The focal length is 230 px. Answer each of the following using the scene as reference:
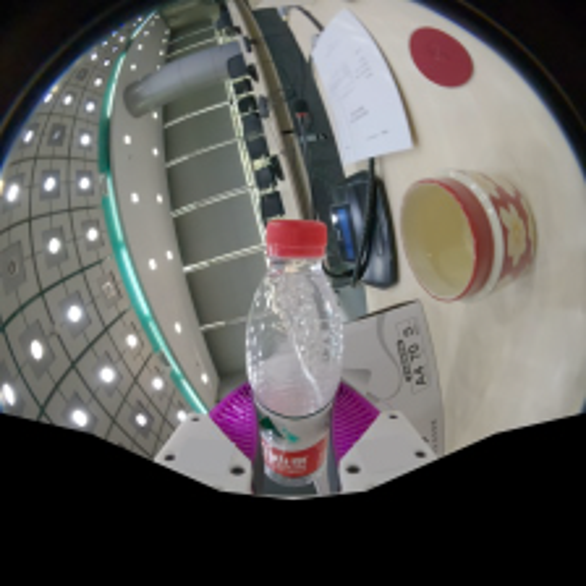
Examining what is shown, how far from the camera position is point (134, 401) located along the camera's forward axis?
2.00 m

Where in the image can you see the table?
(511,354)

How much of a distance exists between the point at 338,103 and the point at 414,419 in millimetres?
536

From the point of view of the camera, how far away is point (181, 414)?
9.706 feet

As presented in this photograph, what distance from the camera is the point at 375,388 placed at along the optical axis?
0.27m

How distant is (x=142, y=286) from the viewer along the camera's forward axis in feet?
9.41

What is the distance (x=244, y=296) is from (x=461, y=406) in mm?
4911

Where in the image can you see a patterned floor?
[92,262]

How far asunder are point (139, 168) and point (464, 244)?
15.502 feet

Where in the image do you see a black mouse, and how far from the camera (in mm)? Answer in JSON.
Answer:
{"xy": [349, 228], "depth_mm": 395}

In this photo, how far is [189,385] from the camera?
3477mm

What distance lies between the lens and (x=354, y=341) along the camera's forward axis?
287 millimetres

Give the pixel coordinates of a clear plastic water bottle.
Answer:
(291, 341)

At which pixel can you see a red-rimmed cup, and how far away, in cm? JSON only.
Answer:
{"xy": [456, 234], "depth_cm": 9.8}

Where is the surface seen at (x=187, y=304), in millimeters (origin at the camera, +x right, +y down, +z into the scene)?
(-2269, 275, 4459)

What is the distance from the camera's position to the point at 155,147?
11.886 feet

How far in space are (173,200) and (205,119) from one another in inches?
88.79

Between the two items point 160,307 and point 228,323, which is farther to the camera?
point 228,323

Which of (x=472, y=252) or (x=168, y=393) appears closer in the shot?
(x=472, y=252)

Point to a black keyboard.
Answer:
(317, 137)

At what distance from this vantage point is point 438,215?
10.9cm

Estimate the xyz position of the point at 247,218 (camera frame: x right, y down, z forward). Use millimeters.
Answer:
(-1011, -1568, 4655)

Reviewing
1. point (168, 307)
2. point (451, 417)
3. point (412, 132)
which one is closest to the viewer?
point (412, 132)
